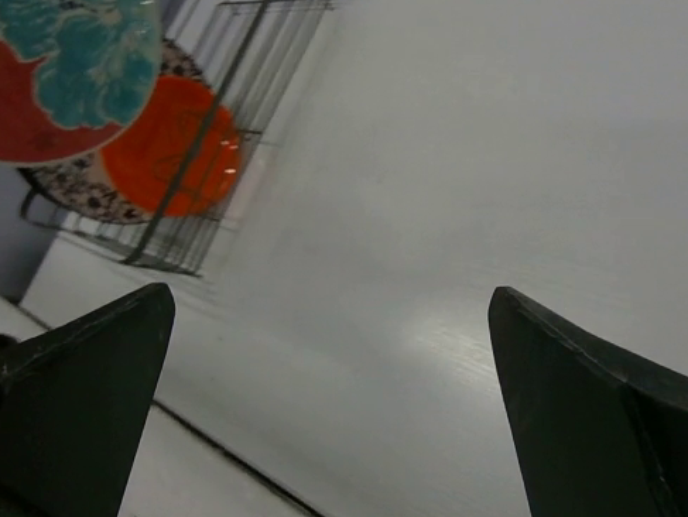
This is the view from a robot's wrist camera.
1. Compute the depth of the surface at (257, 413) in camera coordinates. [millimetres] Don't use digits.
five hundred ten millimetres
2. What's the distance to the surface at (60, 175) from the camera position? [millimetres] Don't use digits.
five hundred sixty millimetres
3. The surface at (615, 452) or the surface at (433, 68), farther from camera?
the surface at (433, 68)
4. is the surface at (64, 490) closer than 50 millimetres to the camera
no
